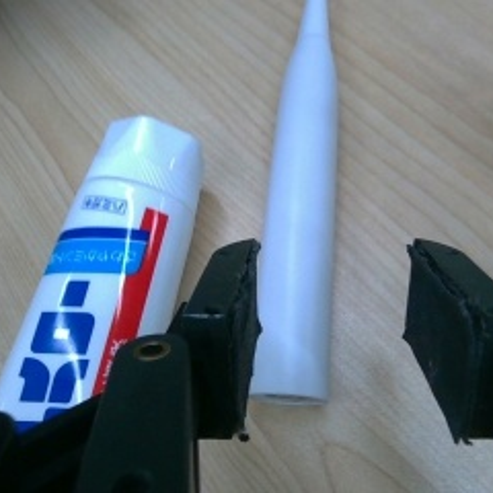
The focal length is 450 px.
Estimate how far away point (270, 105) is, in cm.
19.8
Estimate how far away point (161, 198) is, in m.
0.141
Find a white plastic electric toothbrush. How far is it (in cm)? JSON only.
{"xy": [302, 194], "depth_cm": 15.3}
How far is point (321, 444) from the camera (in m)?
0.137
